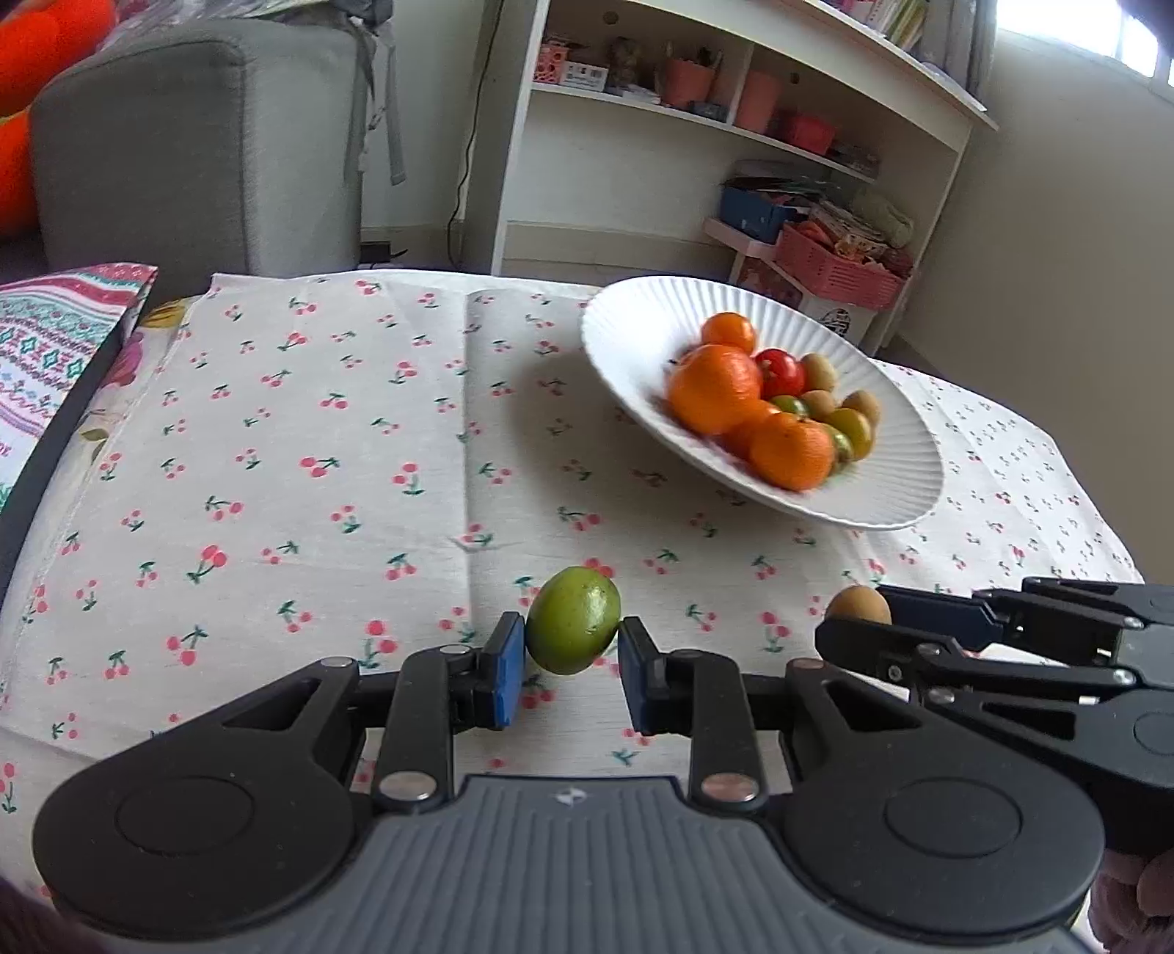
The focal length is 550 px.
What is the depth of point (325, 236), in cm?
53.9
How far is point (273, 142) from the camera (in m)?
0.276
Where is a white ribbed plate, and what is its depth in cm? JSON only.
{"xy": [903, 470], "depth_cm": 25.2}
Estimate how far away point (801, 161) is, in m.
1.145
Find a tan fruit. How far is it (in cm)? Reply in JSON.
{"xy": [859, 606], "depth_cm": 16.7}
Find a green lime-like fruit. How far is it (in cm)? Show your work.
Pixel: (574, 621)
Edges: (553, 674), (592, 568)
Size in the image = sqrt((592 - 553)**2 + (674 - 568)**2) = 113 px
Real size ~ 3.2 cm
Depth = focal length * real size / size in the image = 550 * 3.2 / 113 = 15.6 cm
